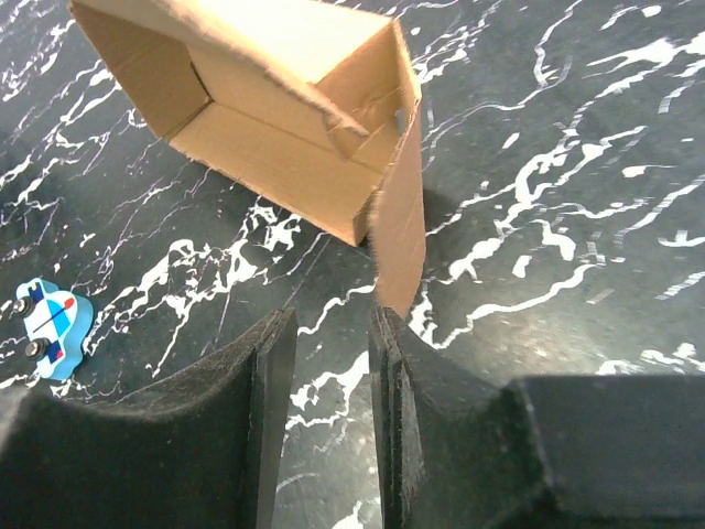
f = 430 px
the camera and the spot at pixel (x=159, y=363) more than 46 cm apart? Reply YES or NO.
NO
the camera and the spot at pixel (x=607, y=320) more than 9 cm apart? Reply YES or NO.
YES
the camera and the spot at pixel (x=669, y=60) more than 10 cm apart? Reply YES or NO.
YES
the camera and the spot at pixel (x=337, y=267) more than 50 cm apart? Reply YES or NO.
NO
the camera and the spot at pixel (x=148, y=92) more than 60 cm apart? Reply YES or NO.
NO
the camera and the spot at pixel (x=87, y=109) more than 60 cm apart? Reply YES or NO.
NO
